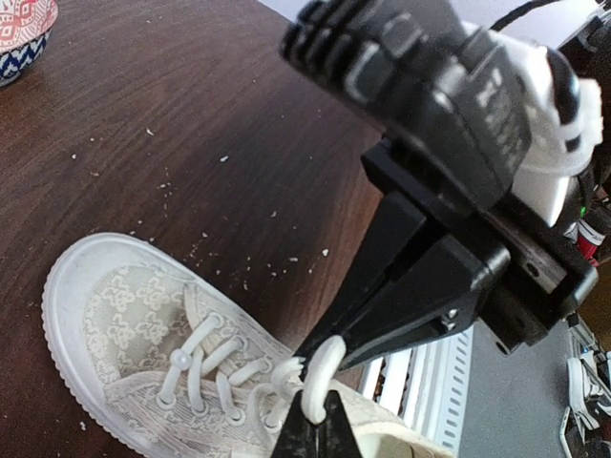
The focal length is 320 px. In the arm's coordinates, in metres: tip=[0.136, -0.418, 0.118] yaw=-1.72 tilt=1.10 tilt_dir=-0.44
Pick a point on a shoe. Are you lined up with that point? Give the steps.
Shoe: pixel (170, 388)
Spot straight below the gripper: (270, 410)
Error right in the picture ≈ -0.042 m
Error up in the picture ≈ 0.004 m
Picture right, in the arm's axes = (cos(yaw), sin(yaw)) = (cos(-1.72), sin(-1.72)) = (-0.149, -0.989)
Picture up, in the arm's axes = (-sin(yaw), cos(yaw)) = (0.989, -0.149)
Move = error right × picture right + error up × picture up = -0.042 × (-0.149, -0.989) + 0.004 × (0.989, -0.149) = (0.010, 0.041) m
New position = tip + move = (0.136, -0.418) + (0.010, 0.041) = (0.146, -0.377) m
Length of the move = √(0.010² + 0.041²) = 0.042 m
Lined up (within 0.02 m)? 0.042 ≥ 0.02, so no
